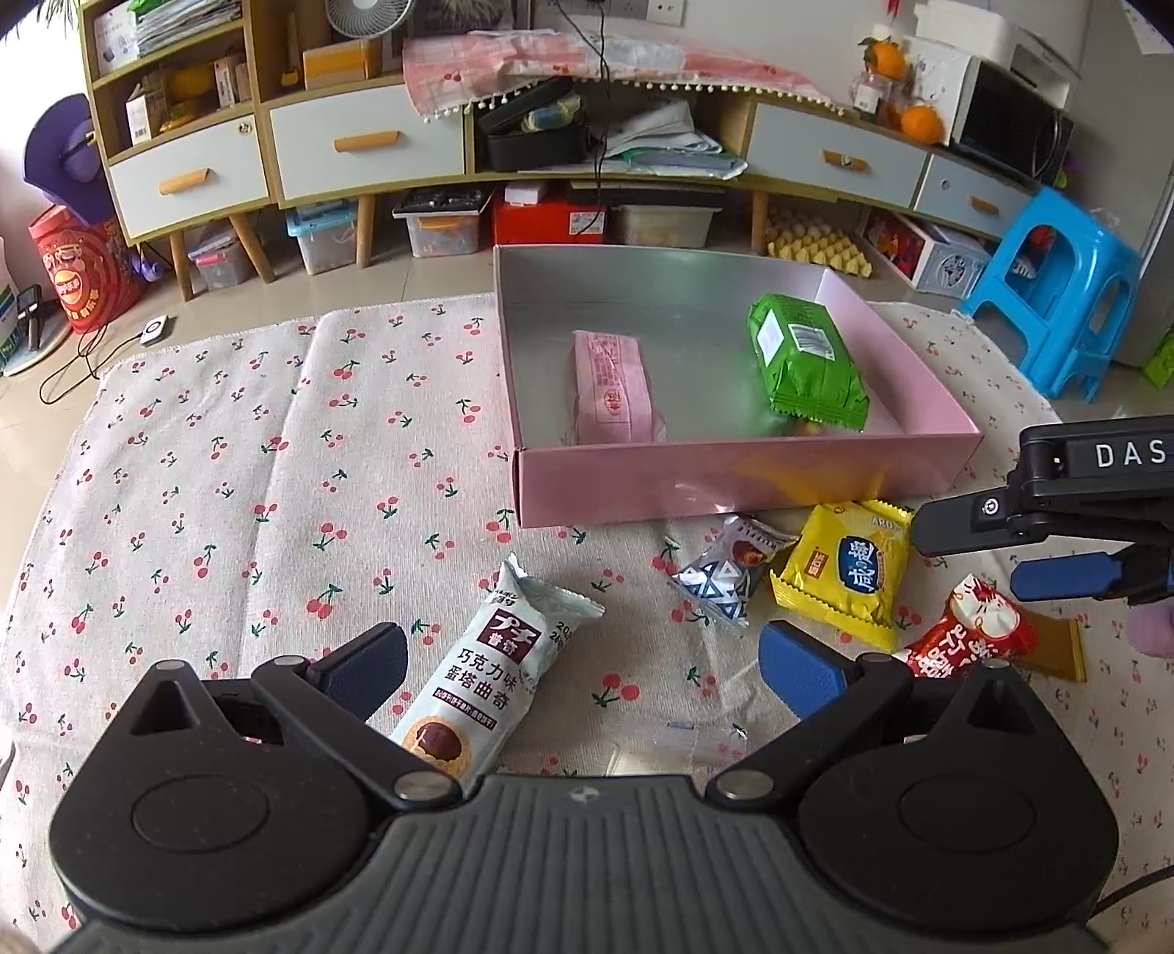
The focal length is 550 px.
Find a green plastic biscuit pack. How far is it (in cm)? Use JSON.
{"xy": [808, 372], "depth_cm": 26.9}
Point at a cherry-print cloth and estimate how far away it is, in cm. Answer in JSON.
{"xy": [258, 494], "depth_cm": 24.3}
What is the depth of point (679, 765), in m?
0.176
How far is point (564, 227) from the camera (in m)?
0.984
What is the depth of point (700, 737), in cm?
18.8
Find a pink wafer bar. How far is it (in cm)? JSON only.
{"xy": [613, 412], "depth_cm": 25.1}
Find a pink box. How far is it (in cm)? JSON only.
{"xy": [687, 303], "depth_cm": 36.8}
